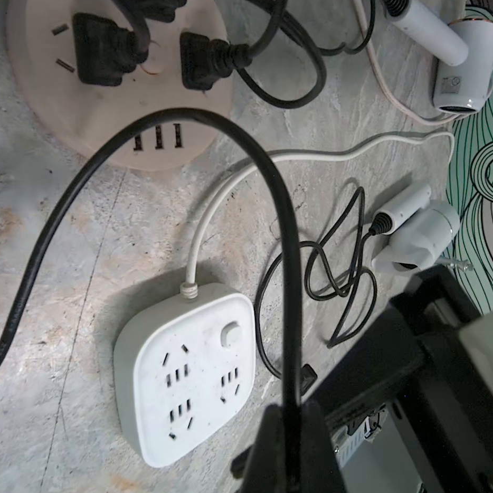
1. If pixel size alone were used to judge real size, would that method underestimate or overestimate the black plug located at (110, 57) relative to the square white socket block located at (184, 354)?
overestimate
2. If this photo were cut into a left photo and a right photo, which one, right or left, would the black plug mostly be missing from?
right
3. If this photo were printed on thin paper and viewed from the back against a light, which side would the black plug be on, right or left?
right
4. If you set aside whichever of the square white socket block located at (184, 354) and the black plug is farther from the camera, is the square white socket block located at (184, 354) what remains?
no
